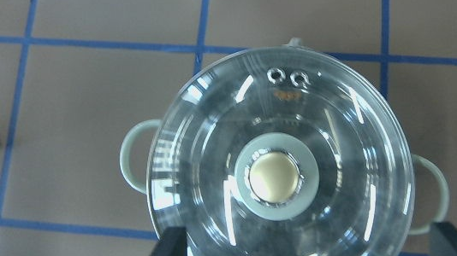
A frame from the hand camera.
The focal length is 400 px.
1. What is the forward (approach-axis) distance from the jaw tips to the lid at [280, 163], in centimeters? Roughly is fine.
15 cm along the approach axis.
